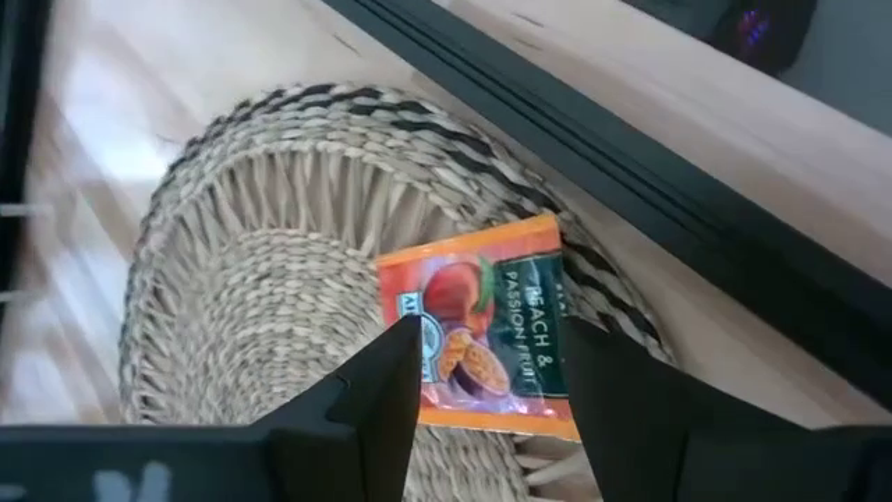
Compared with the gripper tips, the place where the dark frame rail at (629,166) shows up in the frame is higher.
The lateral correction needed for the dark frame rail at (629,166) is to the right.
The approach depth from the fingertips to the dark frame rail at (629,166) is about 0.021 metres.
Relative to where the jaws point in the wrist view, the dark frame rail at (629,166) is 0.036 metres up.
